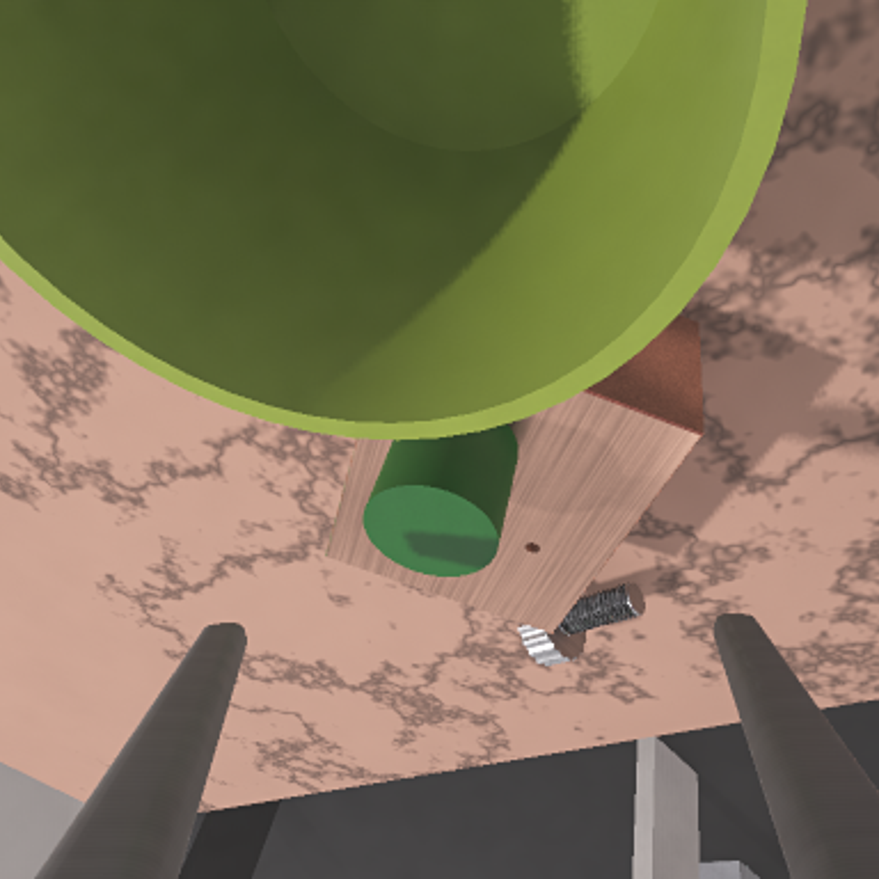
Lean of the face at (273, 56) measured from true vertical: 13°
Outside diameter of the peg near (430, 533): 29 millimetres
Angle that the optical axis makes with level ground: 45°
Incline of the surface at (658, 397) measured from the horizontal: 90°
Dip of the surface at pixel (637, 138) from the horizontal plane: 83°
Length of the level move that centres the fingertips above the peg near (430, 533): 15 millimetres
